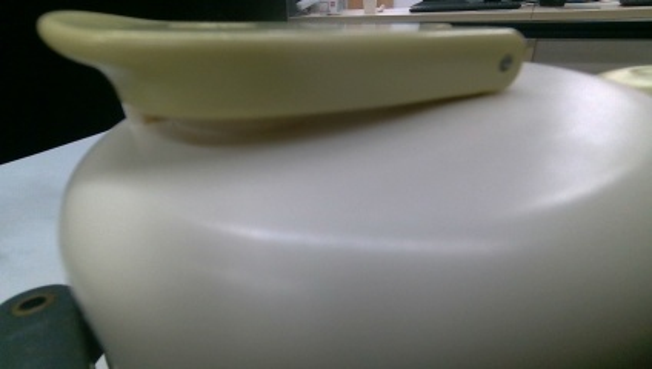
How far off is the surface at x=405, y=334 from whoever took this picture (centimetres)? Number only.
4.1

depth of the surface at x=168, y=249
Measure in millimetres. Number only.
48

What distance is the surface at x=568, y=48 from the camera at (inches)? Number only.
44.8

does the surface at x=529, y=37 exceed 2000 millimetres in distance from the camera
No.

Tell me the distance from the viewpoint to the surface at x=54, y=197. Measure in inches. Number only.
13.5

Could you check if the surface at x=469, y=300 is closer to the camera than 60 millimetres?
Yes.

